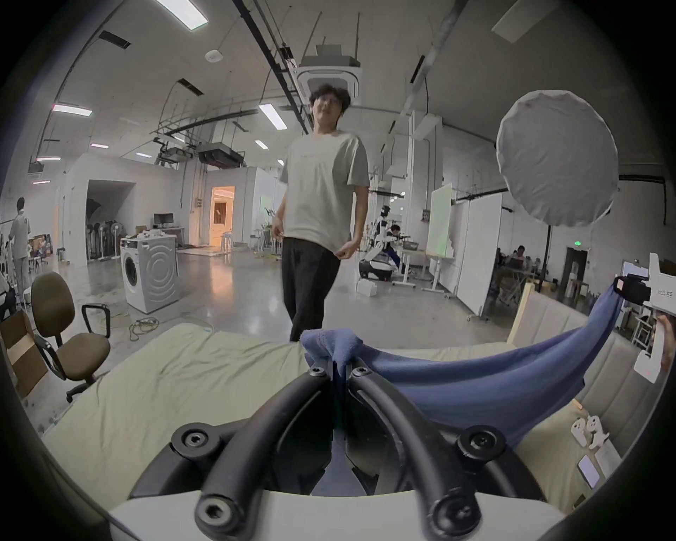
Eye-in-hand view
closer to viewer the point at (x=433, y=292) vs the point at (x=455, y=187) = point at (x=433, y=292)
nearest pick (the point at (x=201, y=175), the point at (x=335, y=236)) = point at (x=335, y=236)
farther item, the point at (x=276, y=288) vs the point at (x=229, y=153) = point at (x=229, y=153)
